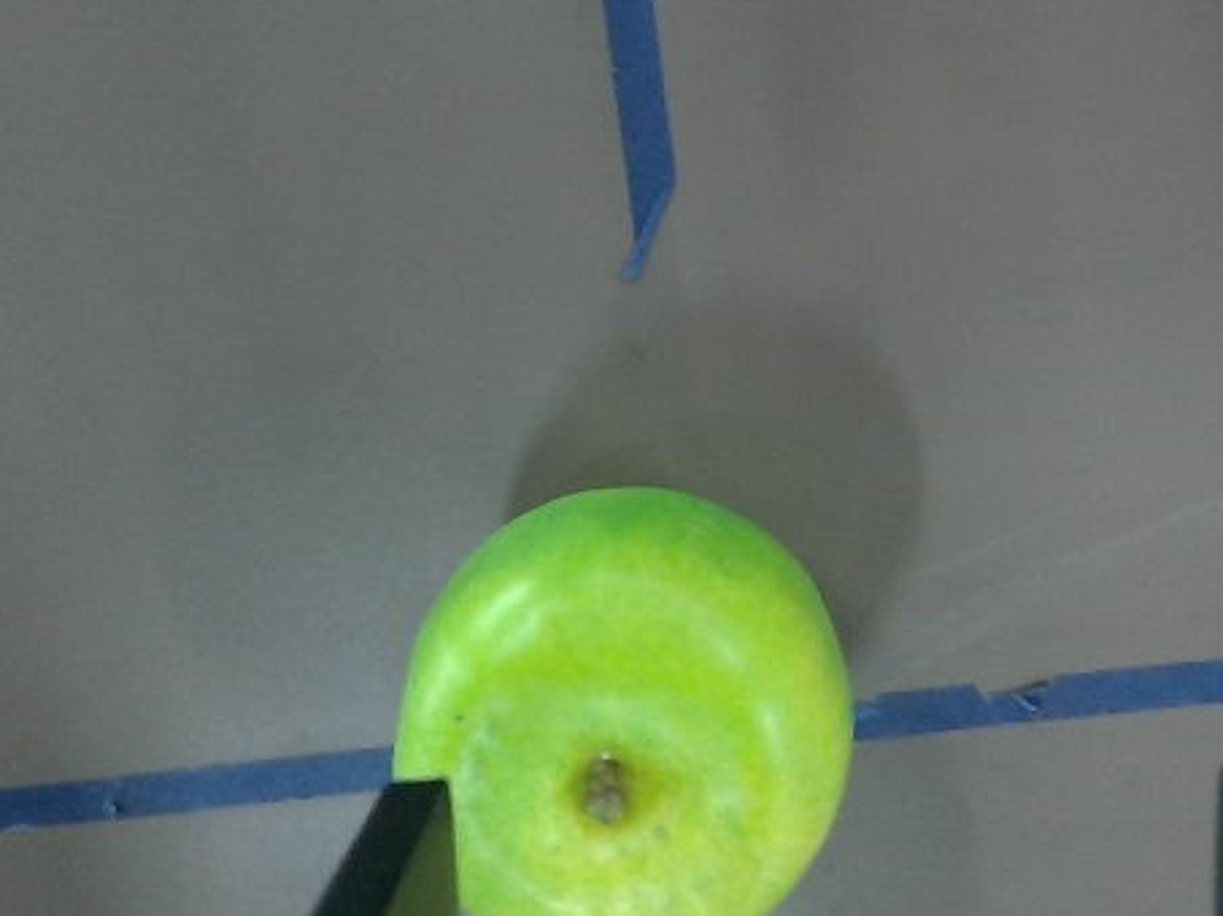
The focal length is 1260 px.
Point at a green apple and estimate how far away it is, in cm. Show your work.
Pixel: (630, 701)
Opposite edges: (408, 681), (847, 769)
Span in the image = sqrt((847 - 408)^2 + (769 - 681)^2) = 448 px
Physical span ≈ 7.7 cm
Depth = focal length * physical span / span in the image = 1260 * 7.7 / 448 = 21.7 cm
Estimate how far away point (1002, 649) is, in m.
0.265
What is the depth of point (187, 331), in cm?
26.0
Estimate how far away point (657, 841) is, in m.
0.209
